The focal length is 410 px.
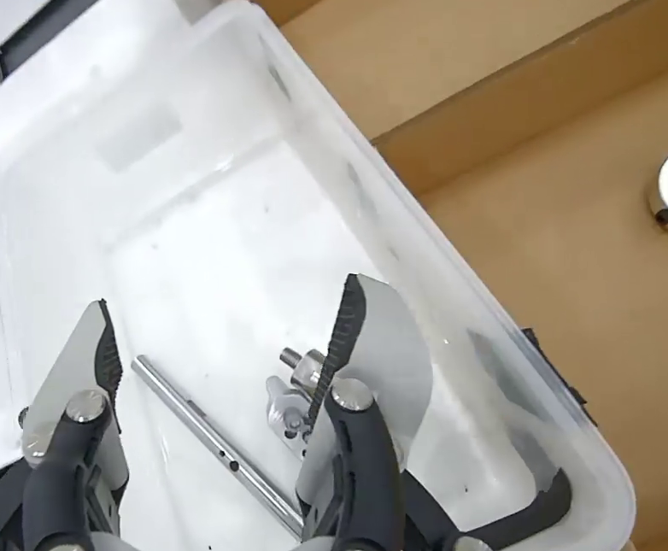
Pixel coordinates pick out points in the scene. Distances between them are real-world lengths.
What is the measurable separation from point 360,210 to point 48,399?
0.225m

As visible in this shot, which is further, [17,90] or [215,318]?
[17,90]

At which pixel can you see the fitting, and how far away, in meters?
(295, 407), 0.237 meters

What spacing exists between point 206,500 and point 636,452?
222 mm

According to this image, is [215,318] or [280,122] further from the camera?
[280,122]

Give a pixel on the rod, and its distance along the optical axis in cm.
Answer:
[211, 431], 24.6 cm

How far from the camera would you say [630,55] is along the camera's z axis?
0.248 meters

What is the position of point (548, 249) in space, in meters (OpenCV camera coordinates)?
(0.116, -0.012, 0.249)

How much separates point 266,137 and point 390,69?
104 mm

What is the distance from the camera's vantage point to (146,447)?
25.1 cm

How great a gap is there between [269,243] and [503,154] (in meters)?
0.156

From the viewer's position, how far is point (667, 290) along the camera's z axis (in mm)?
228

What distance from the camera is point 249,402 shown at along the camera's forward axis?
249mm

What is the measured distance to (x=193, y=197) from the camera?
12.72 inches

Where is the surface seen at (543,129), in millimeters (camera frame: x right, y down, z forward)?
(122, -84, 270)

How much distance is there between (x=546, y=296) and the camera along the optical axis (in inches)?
9.43

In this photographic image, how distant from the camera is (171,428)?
25.3 centimetres

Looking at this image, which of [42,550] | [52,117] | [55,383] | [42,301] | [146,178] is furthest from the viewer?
[52,117]

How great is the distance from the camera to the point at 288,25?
1.205ft
